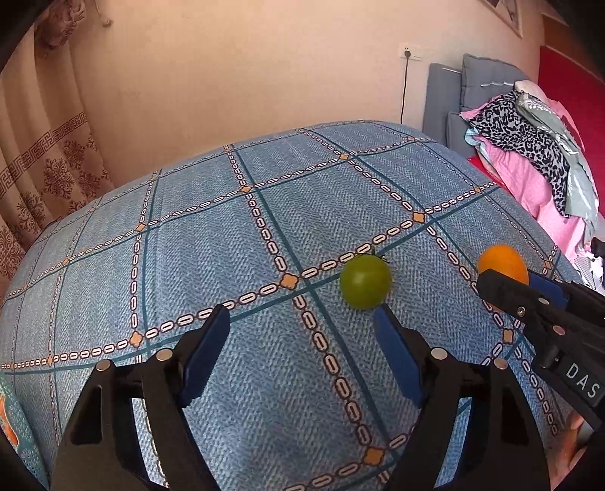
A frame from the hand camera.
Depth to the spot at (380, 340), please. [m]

0.100 m

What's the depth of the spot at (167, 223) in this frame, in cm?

21.2 cm

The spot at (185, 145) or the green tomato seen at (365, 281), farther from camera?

The spot at (185, 145)

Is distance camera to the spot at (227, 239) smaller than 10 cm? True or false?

False

